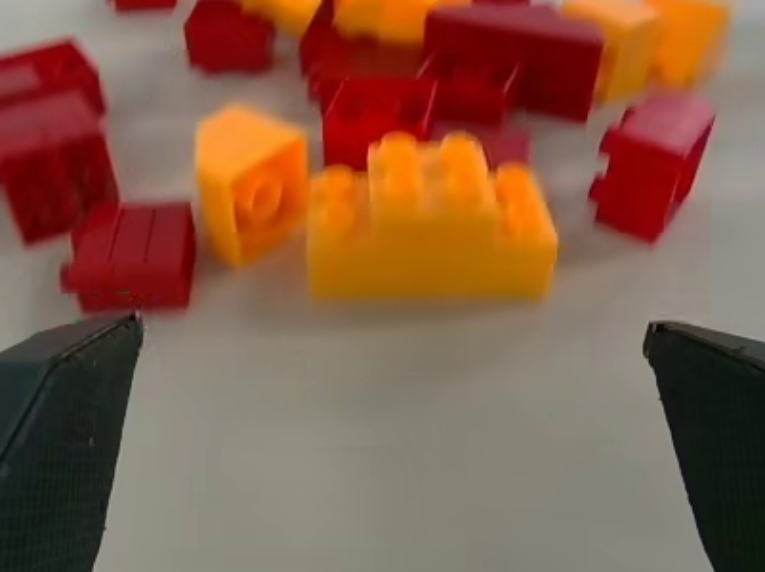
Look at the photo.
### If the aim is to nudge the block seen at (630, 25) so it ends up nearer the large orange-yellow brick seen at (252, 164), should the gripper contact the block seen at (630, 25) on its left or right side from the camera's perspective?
right

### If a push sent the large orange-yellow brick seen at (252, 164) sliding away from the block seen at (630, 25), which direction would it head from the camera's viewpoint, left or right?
left

